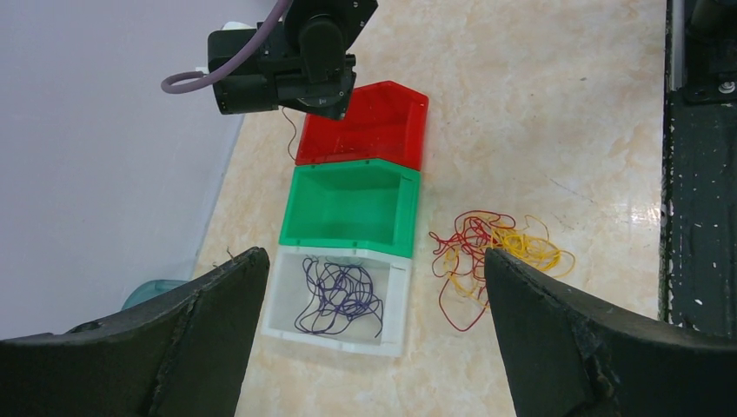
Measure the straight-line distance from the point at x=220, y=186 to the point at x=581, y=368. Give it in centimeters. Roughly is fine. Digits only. 77
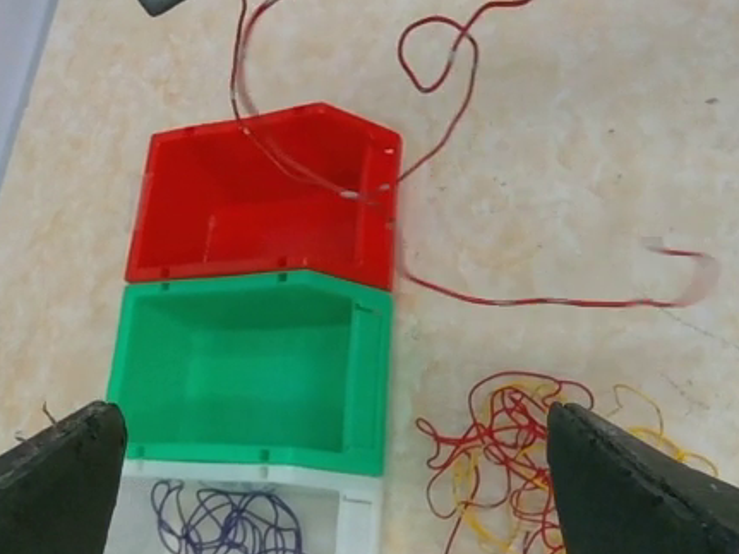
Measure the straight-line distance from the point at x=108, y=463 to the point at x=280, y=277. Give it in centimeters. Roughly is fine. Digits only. 34
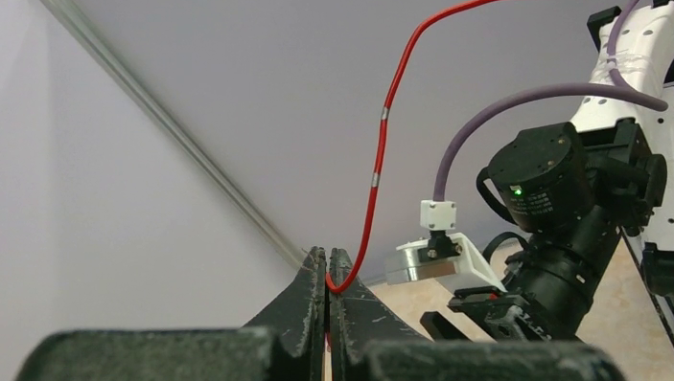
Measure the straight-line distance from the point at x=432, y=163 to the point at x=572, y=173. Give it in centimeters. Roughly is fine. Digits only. 60
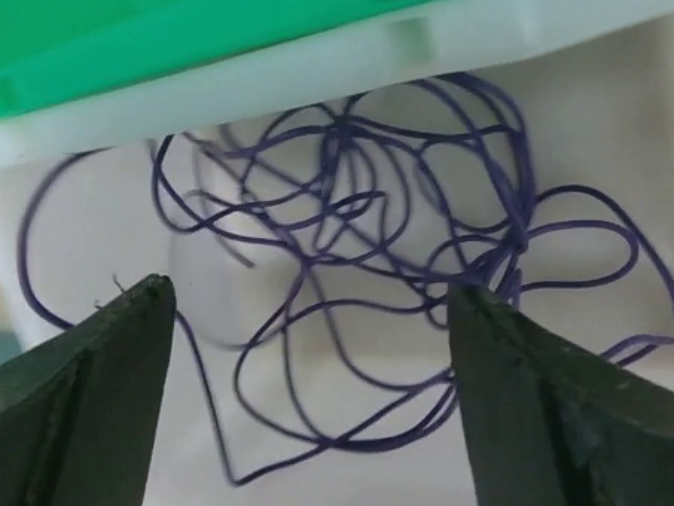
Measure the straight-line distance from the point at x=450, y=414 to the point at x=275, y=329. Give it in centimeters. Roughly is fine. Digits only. 6
